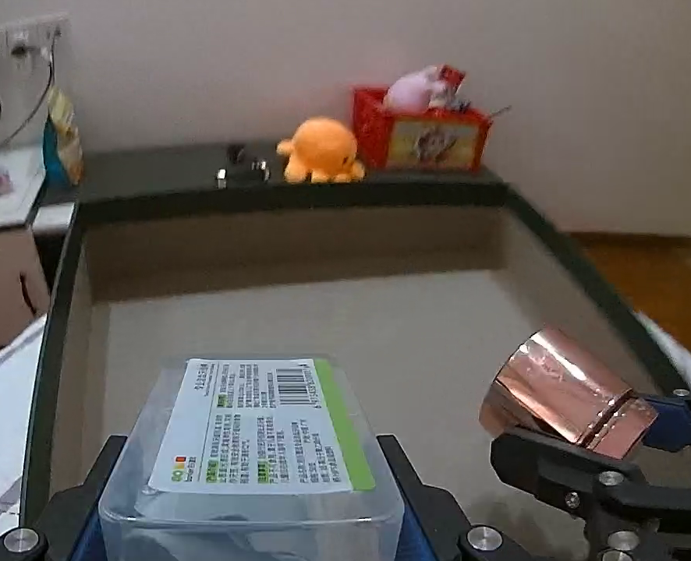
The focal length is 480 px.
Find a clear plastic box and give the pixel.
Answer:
(252, 495)

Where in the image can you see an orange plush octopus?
[322,152]

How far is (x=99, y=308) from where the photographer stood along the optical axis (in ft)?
0.782

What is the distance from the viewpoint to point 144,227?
243 millimetres

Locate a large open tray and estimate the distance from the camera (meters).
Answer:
[57, 308], 0.174 meters

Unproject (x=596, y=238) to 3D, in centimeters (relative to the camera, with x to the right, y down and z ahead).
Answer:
(113.0, -20.5, 193.6)

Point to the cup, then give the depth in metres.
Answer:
(563,401), 0.142 metres

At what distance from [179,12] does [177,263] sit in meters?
0.993

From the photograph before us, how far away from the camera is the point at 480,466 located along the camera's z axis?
20.1cm

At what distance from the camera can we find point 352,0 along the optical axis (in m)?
1.085

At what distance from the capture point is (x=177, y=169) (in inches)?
41.11

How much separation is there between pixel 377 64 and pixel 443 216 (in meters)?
1.058

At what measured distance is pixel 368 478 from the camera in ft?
0.303

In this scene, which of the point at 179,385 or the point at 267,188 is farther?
the point at 267,188

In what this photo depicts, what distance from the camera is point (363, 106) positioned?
3.933 ft

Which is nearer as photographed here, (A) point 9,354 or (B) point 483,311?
(A) point 9,354

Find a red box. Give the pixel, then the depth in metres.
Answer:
(419, 136), 1.149 metres

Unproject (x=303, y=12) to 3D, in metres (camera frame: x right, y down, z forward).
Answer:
(-0.073, -0.670, 1.069)

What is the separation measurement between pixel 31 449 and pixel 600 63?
185.5cm

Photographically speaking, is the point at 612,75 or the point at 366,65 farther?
the point at 612,75

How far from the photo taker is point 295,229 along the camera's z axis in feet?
0.904

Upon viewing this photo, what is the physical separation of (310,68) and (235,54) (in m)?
0.199
